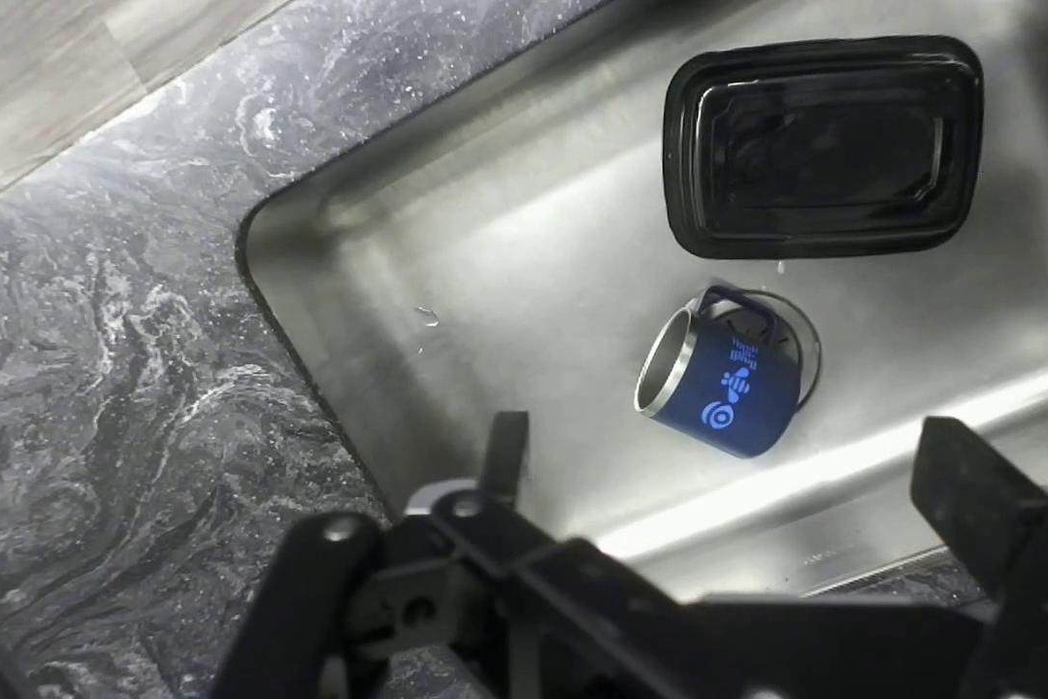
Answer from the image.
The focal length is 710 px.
* **width of the black tray:** 14.8 cm.
* **the steel sink depth estimate:** 57.3 cm.
* **the black tray range from camera:** 48.7 cm.
* **object length the black tray:** 21.4 cm.
* **the blue cup camera depth:** 51.0 cm.
